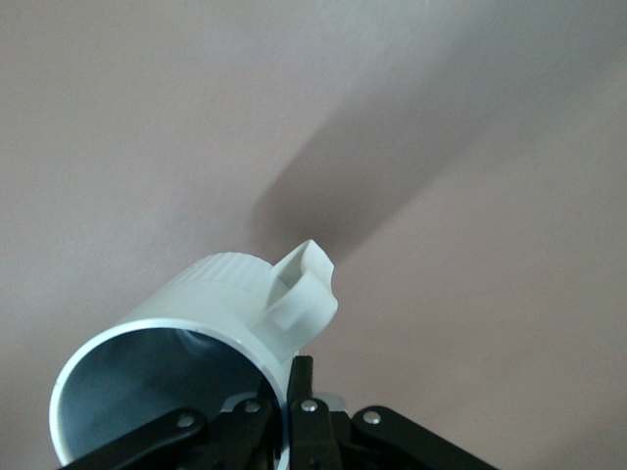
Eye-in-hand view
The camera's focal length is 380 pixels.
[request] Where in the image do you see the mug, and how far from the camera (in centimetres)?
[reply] (187, 367), 20.6 centimeters
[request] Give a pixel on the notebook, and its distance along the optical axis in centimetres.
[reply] I can't spot any notebook.
